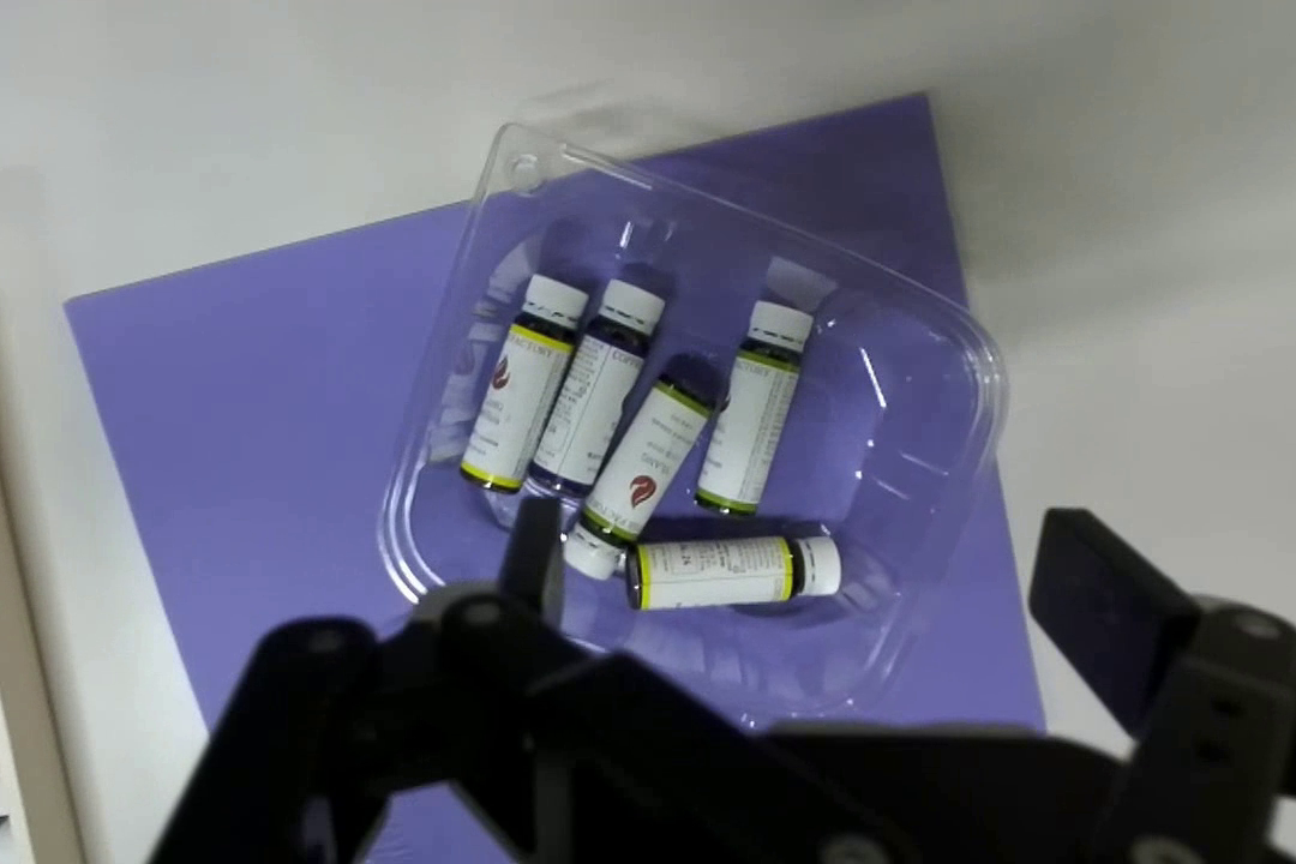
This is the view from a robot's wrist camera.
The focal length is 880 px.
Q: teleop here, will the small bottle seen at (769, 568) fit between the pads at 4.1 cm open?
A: Yes
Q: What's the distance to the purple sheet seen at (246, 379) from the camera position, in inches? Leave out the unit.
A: 13.0
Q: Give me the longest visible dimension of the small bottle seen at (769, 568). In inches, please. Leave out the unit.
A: 3.3
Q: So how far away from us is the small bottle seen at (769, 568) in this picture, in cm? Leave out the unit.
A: 32.7
